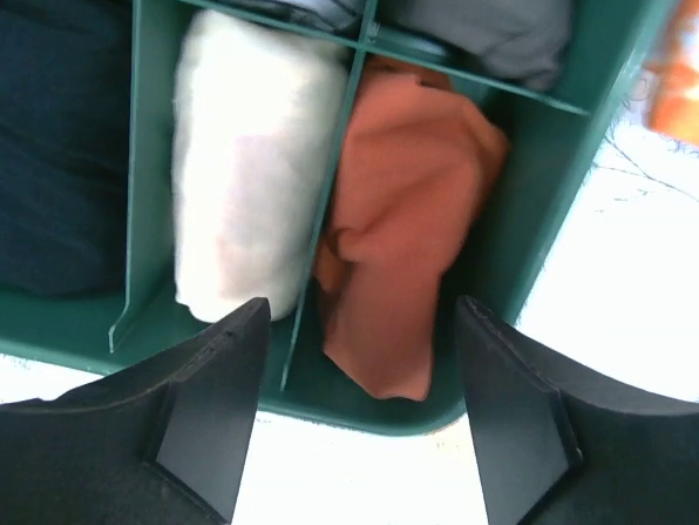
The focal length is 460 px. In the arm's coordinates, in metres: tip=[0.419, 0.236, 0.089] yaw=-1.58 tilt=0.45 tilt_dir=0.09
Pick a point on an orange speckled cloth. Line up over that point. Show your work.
Orange speckled cloth: pixel (698, 99)
Going straight down, the gripper lands at: (364, 288)
Error right in the picture ≈ 0.097 m
Error up in the picture ≈ 0.063 m
Picture right, in the arm's axes = (cos(yaw), sin(yaw)) = (cos(-1.58), sin(-1.58)) = (-0.009, -1.000)
Picture up, in the arm's axes = (-sin(yaw), cos(yaw)) = (1.000, -0.009)
Move = error right · picture right + error up · picture up = 0.097 · (-0.009, -1.000) + 0.063 · (1.000, -0.009) = (0.062, -0.098) m
Target = tip + move = (0.419, 0.236) + (0.062, -0.098) = (0.481, 0.138) m
Length of the move = √(0.062² + (-0.098)²) = 0.116 m
Lined up already (within 0.02 m)? 0.116 ≥ 0.02, so no
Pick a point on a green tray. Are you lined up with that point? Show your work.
Green tray: pixel (101, 334)
Going straight down, the gripper lands at: (364, 288)
Error right in the picture ≈ -0.095 m
Error up in the picture ≈ -0.017 m
Picture right, in the arm's axes = (cos(yaw), sin(yaw)) = (cos(-1.58), sin(-1.58)) = (-0.009, -1.000)
Picture up, in the arm's axes = (-sin(yaw), cos(yaw)) = (1.000, -0.009)
Move = error right · picture right + error up · picture up = -0.095 · (-0.009, -1.000) + (-0.017) · (1.000, -0.009) = (-0.016, 0.095) m
Target = tip + move = (0.419, 0.236) + (-0.016, 0.095) = (0.403, 0.331) m
Length of the move = √((-0.016)² + 0.095²) = 0.096 m
Lined up (within 0.02 m)? 0.096 ≥ 0.02, so no
